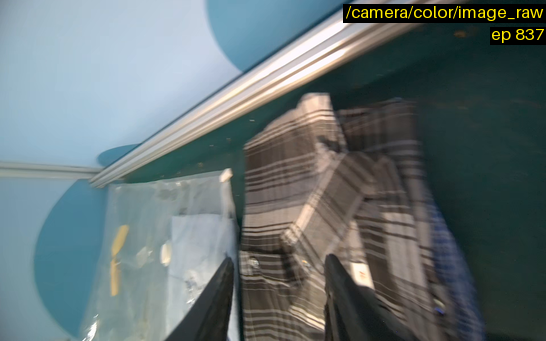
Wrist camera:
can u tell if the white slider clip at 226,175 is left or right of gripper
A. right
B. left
B. left
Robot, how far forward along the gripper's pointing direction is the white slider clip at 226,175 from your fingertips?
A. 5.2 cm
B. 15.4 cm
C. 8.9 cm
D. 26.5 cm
D. 26.5 cm
